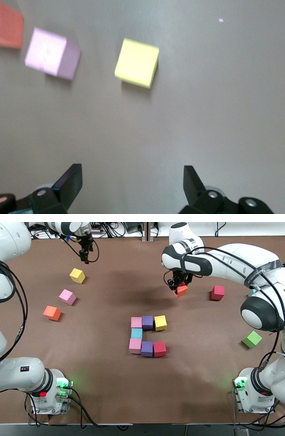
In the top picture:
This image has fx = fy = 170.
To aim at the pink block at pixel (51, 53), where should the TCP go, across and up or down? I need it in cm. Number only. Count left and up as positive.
(14.6, 14.4)
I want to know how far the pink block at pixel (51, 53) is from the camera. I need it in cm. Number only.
28.9
